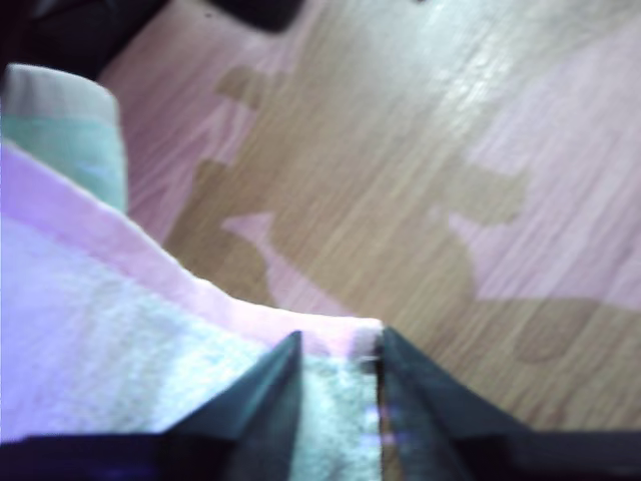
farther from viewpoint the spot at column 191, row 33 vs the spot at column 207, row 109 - the spot at column 191, row 33
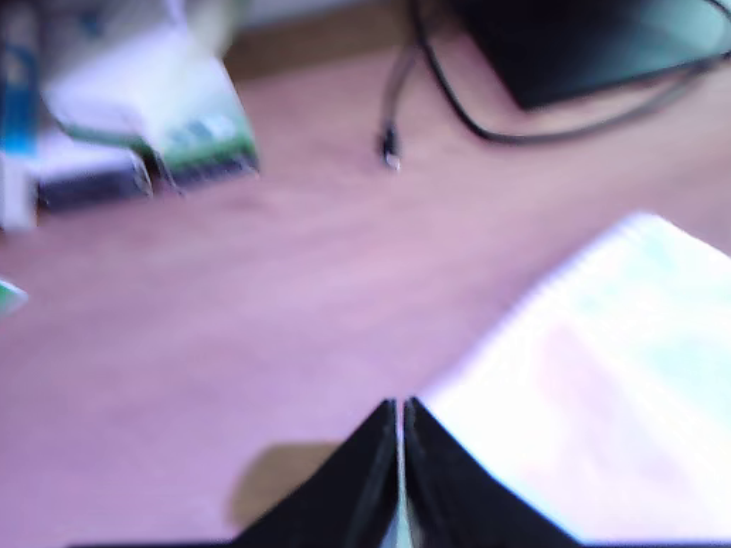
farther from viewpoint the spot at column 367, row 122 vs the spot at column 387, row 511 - the spot at column 367, row 122
